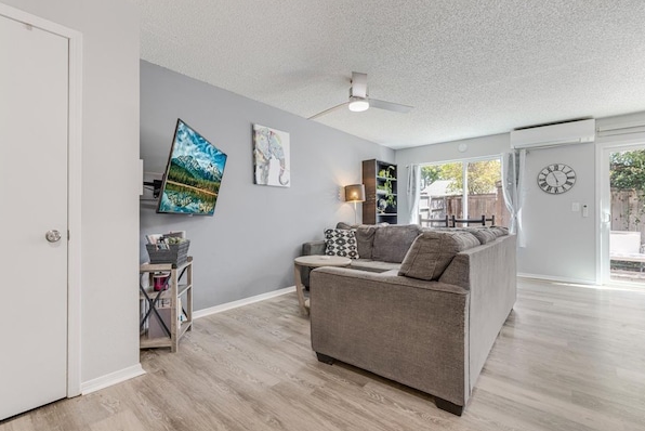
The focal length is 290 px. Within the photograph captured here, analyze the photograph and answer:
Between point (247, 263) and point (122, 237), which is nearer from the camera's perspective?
point (122, 237)

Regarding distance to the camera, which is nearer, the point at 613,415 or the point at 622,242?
the point at 613,415

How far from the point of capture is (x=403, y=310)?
1.71m

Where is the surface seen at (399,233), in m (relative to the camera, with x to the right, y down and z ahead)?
(1.04, 0.24, 4.01)

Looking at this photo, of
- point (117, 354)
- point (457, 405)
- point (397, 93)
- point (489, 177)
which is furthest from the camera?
point (489, 177)

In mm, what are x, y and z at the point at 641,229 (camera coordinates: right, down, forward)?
(4582, 191, 4353)

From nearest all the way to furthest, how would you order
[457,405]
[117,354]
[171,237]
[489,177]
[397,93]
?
[457,405] < [117,354] < [171,237] < [397,93] < [489,177]

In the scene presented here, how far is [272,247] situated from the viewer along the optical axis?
389 cm

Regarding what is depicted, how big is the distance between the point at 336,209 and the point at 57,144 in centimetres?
385

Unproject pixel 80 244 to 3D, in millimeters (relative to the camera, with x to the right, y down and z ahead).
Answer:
(-1439, 169, 1707)

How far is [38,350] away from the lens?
62.1 inches

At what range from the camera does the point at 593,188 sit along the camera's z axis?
4.62 meters

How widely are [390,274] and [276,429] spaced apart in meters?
1.04

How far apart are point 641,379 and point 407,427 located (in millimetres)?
1670

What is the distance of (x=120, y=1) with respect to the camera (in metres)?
1.88

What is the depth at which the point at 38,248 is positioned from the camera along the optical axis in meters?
1.58

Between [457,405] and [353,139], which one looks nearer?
[457,405]

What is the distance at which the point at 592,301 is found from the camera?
3.68 metres

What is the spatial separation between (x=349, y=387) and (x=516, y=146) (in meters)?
4.99

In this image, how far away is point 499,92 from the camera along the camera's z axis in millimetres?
3496

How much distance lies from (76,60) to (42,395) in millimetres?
1917

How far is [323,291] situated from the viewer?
6.74 feet

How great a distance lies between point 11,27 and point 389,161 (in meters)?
5.88
